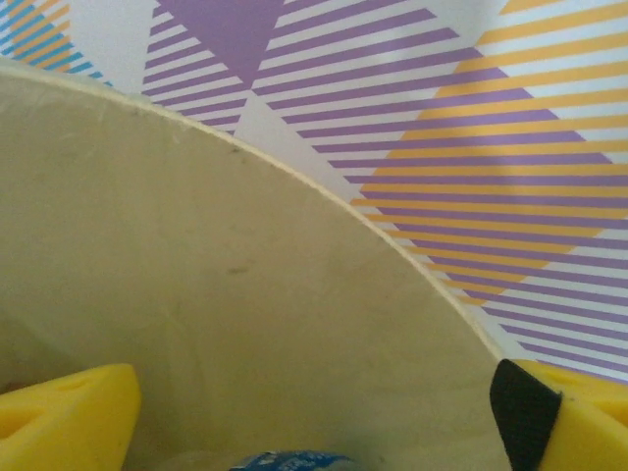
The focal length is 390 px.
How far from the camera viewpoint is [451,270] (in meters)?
0.201

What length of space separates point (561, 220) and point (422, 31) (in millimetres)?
98

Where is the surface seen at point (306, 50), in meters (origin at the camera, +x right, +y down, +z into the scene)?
(-0.001, -0.094, 0.193)

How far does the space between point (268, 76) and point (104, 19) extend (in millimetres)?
153

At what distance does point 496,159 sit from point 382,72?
0.064 m

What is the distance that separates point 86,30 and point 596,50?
1.065ft

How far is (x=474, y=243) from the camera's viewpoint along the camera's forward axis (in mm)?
187

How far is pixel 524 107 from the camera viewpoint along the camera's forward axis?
0.495ft

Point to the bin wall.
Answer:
(196, 294)

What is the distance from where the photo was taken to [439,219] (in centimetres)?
19.2

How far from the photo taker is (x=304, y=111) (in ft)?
0.688

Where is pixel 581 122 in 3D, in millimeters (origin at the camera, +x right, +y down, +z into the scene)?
(102, -43, 142)

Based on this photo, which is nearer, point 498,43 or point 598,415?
point 598,415

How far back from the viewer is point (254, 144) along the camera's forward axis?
0.791 feet

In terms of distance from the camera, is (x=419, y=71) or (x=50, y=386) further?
(x=419, y=71)

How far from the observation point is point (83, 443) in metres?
0.072

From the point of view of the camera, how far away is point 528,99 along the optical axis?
149 millimetres

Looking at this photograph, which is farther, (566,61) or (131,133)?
(566,61)

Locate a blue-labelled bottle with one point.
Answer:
[289, 462]
